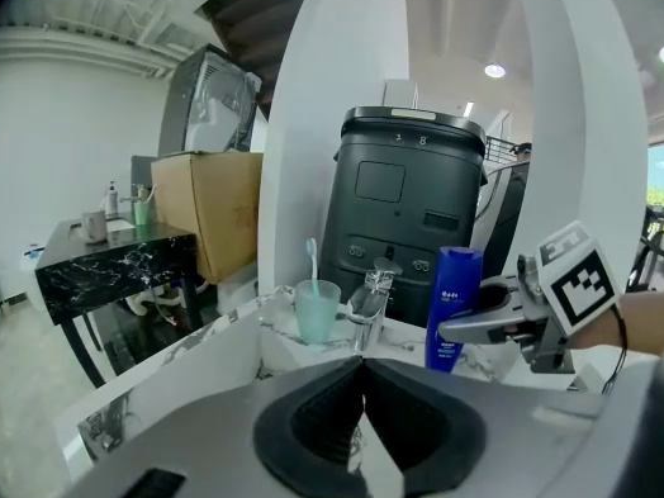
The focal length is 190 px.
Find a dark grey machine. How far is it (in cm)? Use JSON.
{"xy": [411, 213], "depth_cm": 59.3}
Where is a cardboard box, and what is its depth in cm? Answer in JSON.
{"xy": [208, 208], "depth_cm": 52.3}
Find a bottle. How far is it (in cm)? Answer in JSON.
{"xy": [458, 309], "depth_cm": 20.6}
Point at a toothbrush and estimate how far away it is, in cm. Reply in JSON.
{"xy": [312, 254], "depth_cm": 34.7}
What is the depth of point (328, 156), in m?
0.849
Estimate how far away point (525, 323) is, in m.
0.151
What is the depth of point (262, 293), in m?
0.770
